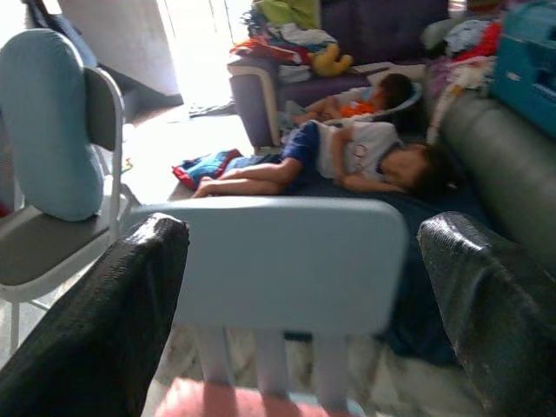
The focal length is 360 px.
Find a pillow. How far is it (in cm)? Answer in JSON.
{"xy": [56, 167], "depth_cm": 85.2}
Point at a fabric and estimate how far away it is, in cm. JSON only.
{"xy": [211, 165], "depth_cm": 162.8}
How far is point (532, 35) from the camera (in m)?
0.880
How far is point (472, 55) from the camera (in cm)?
127.3
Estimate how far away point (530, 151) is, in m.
0.824
